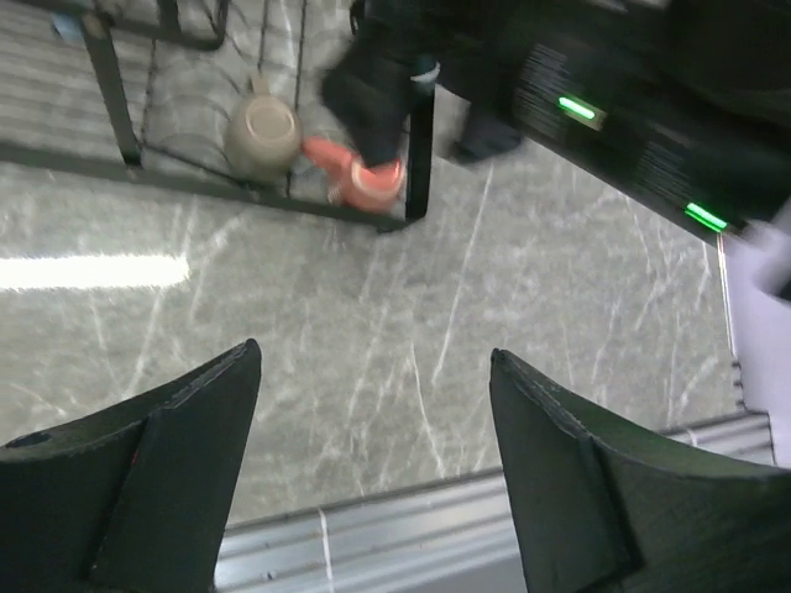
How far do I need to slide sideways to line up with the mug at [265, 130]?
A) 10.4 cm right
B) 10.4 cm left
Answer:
B
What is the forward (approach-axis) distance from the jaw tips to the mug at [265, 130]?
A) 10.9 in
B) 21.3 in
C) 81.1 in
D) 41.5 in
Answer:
A
